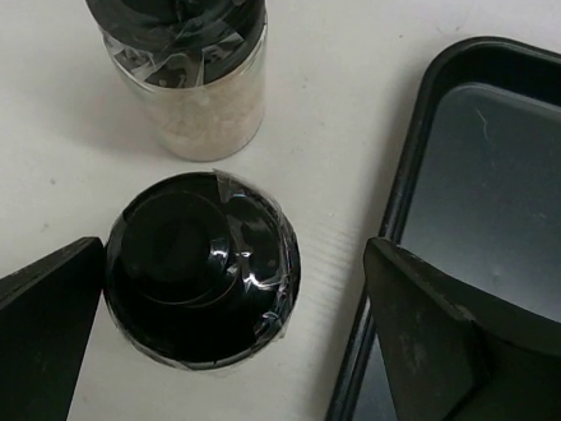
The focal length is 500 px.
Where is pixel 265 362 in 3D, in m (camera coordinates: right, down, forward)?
(-0.007, 0.073, 0.242)

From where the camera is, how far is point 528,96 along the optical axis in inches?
10.92

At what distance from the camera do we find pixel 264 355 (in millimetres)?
242

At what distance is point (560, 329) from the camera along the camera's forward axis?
0.272ft

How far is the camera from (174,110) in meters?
0.198

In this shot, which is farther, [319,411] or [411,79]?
[411,79]

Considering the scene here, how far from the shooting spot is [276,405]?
0.238 meters

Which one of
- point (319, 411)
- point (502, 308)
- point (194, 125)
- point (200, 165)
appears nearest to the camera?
point (502, 308)

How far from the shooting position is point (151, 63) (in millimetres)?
161

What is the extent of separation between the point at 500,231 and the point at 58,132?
0.784 ft

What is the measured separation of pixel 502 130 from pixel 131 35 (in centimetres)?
20.6

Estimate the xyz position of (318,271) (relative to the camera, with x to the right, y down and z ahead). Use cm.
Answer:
(1.8, 3.0, 25.3)

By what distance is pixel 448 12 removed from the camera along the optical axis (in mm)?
289

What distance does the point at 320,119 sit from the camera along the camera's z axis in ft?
0.885

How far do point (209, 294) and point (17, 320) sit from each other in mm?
46

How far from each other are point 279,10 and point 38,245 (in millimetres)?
185

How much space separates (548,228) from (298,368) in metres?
0.147

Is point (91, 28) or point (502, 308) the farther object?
point (91, 28)

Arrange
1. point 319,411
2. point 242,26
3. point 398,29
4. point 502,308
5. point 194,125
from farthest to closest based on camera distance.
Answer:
1. point 398,29
2. point 319,411
3. point 194,125
4. point 242,26
5. point 502,308

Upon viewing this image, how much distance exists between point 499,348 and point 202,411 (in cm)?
19.2

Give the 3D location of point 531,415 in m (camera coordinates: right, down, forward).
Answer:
(0.031, 0.026, 0.065)

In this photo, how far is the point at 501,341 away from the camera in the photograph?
73 millimetres

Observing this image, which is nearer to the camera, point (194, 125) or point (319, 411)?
point (194, 125)
